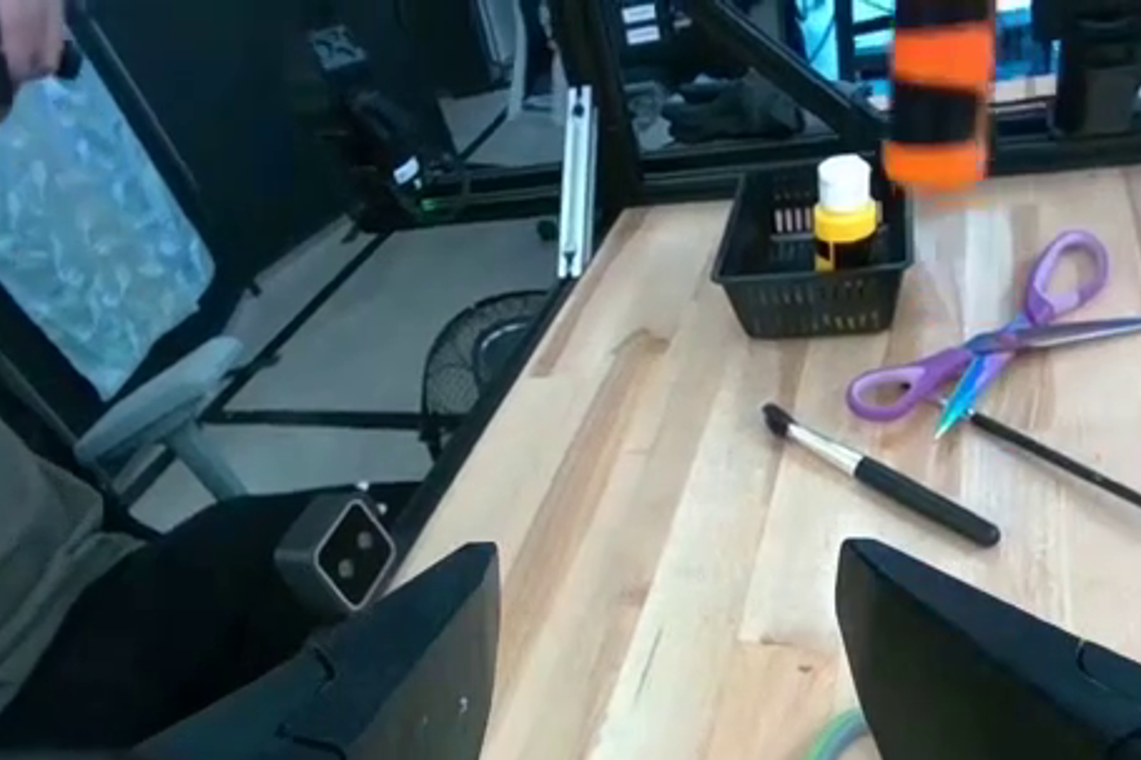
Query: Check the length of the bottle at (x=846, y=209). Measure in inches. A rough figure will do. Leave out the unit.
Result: 2
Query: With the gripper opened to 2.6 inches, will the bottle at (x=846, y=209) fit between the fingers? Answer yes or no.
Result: Yes.
